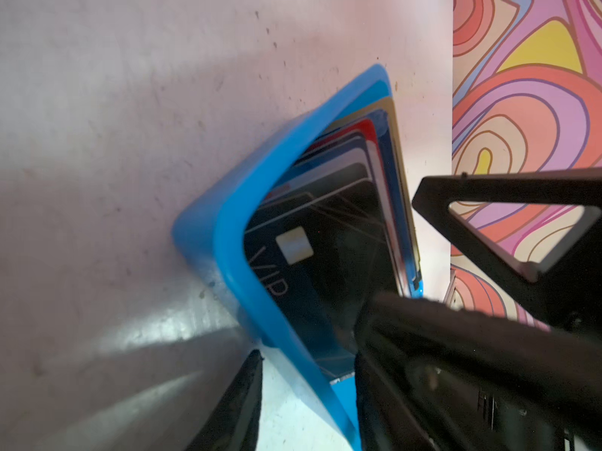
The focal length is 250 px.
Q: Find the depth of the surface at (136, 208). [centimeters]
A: I'd say 6.8 cm.
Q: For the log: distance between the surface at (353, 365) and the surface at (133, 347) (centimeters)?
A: About 7.7 cm.
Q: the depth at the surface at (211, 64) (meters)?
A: Depth: 0.081 m.
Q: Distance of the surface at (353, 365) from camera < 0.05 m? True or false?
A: False
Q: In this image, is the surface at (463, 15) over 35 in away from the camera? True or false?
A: False
